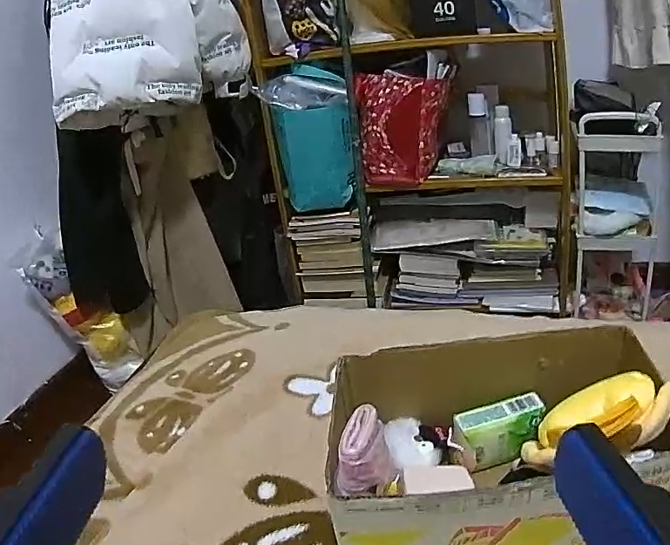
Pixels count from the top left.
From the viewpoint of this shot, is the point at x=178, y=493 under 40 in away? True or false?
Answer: true
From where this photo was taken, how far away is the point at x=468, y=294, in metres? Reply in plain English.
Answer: From where the picture was taken, the point at x=468, y=294 is about 1.297 m away.
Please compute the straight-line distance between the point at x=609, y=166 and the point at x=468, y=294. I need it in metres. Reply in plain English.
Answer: From the point at x=609, y=166 to the point at x=468, y=294 it is 0.501 m.
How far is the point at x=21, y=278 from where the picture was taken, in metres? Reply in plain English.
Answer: In camera coordinates, the point at x=21, y=278 has a depth of 1.170 m.
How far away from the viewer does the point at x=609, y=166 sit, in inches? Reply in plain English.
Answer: Measured from the camera, the point at x=609, y=166 is 48.7 in away.
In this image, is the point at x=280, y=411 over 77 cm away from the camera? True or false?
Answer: false
